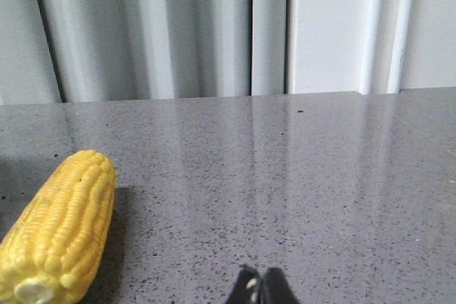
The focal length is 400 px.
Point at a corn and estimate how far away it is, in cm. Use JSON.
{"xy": [56, 232], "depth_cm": 21.1}
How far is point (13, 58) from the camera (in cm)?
59.2
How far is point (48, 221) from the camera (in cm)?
21.7
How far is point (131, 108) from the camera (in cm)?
60.0
